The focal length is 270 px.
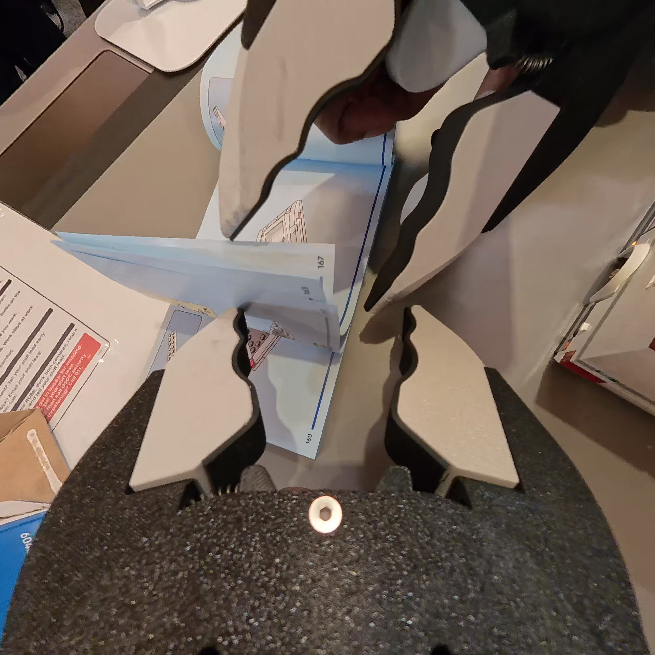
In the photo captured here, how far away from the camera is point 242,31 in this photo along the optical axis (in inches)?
2.83

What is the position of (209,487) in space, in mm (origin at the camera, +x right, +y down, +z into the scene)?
(-27, 37, 64)

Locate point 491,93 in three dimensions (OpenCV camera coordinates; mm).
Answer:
(55, -78, 92)

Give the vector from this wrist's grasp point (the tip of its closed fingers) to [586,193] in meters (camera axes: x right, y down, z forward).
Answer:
(0.151, -0.068, 0.015)

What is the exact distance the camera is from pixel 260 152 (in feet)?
0.28

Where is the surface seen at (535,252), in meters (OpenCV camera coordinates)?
(0.119, -0.042, 0.157)

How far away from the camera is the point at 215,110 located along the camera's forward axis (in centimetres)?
17.9

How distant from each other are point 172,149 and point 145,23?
168mm

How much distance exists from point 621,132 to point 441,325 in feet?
0.60

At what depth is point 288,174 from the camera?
0.650ft

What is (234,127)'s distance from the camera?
0.275 ft

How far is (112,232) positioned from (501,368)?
295 millimetres

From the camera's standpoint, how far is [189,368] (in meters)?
0.09

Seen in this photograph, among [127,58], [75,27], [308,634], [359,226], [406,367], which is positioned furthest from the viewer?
[75,27]

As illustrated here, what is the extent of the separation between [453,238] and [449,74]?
58mm

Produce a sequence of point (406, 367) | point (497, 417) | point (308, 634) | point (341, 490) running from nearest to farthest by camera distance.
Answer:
point (308, 634), point (497, 417), point (406, 367), point (341, 490)

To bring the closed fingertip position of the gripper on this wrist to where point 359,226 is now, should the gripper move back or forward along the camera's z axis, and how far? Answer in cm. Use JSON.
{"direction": "forward", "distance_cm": 3.3}

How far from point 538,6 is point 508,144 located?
30 millimetres

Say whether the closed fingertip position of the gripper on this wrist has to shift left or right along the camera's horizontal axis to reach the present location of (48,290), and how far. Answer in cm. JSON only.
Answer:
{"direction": "left", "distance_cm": 22.3}

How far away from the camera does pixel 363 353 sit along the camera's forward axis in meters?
0.16

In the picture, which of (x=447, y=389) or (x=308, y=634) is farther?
(x=447, y=389)

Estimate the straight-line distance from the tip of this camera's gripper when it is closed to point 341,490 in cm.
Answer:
9.7

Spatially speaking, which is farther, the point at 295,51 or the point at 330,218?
the point at 330,218

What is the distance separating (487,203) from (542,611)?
4.27 inches

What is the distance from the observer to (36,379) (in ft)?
0.66

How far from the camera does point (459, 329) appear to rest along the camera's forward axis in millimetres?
155

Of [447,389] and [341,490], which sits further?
[341,490]
